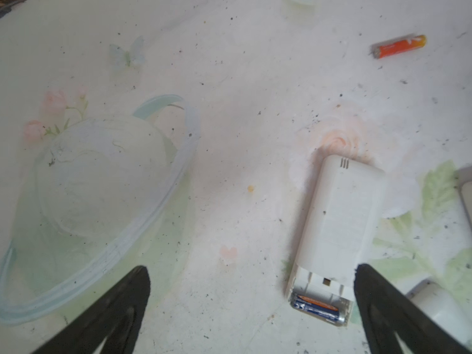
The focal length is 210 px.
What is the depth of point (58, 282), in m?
0.213
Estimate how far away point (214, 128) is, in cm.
21.3
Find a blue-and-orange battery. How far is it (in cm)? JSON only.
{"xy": [317, 307], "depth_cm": 17.8}
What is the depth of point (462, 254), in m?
0.180
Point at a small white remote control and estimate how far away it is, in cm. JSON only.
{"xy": [338, 224], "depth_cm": 17.8}
